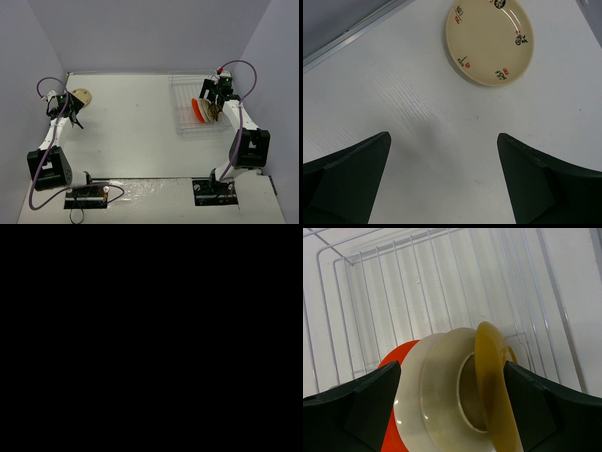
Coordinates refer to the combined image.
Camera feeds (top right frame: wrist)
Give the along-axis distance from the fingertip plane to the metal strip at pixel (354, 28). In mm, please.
It's 167 millimetres.

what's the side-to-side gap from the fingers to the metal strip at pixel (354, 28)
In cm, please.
12.8 centimetres left, roughly.

